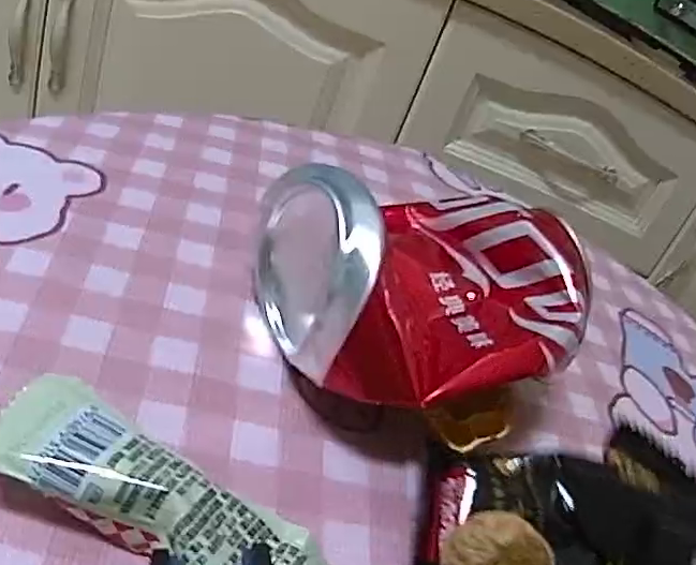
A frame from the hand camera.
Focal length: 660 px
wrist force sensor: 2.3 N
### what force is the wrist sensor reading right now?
2.3 N

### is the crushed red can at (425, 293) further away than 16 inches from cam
no

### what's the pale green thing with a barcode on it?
a wrapper or small packet

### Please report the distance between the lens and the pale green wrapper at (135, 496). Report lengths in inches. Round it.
The z-distance from the camera to the pale green wrapper at (135, 496) is 5 inches.

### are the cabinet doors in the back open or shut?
the cabinet doors look shut.

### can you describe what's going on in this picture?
a dented red drink can lies on its side on a table with a pink and white checked cloth that has cartoon animals on it. a pale green wrapper and a shiny black packet are near the front, and cream cabinets with handles are in the background.

